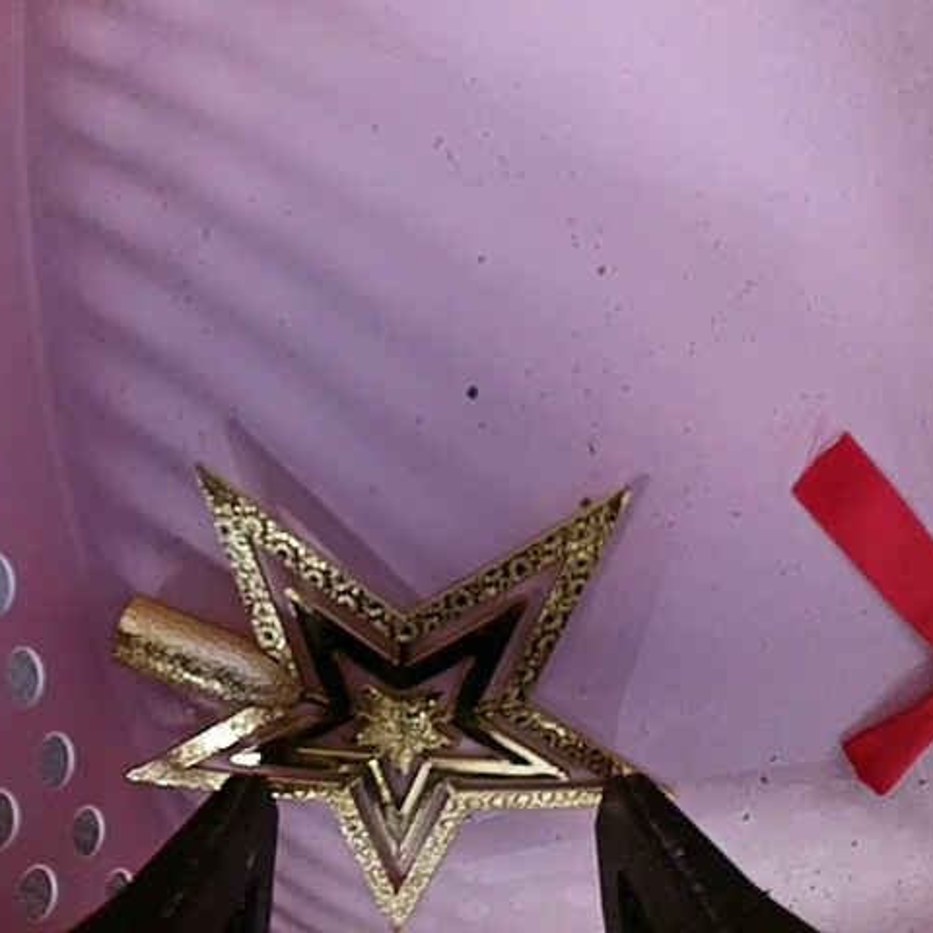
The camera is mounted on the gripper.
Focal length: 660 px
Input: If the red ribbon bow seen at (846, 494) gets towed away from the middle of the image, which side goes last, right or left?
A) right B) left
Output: B)
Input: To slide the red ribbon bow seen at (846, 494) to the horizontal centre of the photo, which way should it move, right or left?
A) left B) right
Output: A)
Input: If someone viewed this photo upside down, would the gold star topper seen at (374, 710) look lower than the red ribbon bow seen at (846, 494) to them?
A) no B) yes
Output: A)
